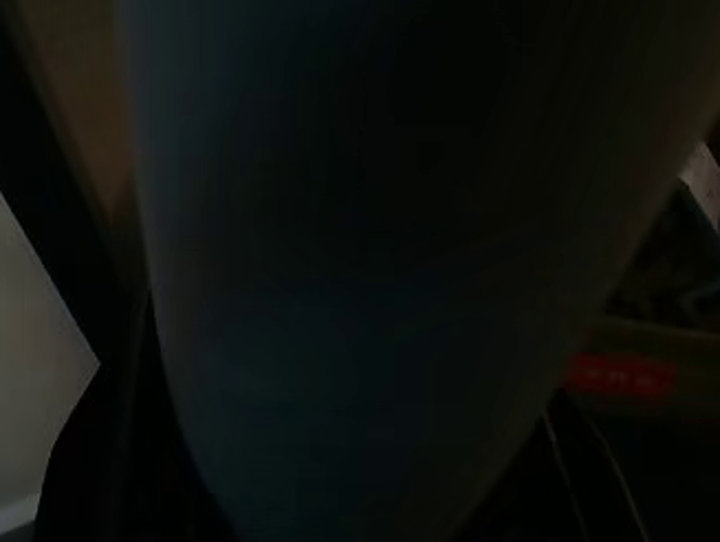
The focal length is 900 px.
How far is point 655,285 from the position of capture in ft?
2.625

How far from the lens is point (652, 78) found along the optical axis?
5.2 cm

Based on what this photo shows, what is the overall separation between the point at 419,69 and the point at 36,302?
1.471 feet

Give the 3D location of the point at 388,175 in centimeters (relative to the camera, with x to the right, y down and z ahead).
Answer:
(0.2, -0.6, 5.3)

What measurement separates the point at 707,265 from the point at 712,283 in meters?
0.016

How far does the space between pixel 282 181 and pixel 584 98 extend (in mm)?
18

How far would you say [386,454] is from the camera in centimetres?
6.4

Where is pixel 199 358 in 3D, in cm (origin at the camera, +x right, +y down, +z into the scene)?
(-1.1, 0.6, 6.3)

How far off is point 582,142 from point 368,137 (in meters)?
0.012

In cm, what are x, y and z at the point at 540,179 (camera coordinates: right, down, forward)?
(1.0, -0.5, 5.3)

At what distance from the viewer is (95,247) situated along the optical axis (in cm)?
44.6

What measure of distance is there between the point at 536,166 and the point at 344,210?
0.038 ft

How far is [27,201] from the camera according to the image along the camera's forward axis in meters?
0.399

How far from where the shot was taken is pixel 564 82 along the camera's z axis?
50 mm

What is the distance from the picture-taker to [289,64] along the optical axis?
1.97 inches

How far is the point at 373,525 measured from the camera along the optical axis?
2.71 inches

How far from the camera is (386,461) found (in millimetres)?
64

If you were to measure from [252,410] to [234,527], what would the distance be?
14 millimetres
